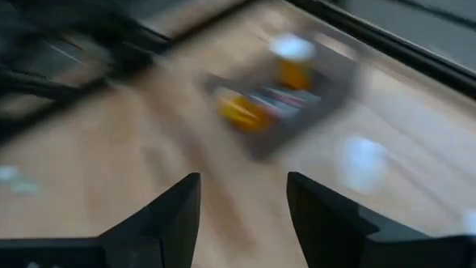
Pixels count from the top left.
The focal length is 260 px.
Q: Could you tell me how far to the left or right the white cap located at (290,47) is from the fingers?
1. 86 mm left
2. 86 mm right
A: 2
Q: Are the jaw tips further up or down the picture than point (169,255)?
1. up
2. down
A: 1
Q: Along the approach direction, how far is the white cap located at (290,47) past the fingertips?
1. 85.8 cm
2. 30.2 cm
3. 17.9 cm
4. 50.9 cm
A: 2
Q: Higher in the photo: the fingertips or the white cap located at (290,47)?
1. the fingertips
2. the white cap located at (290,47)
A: 2
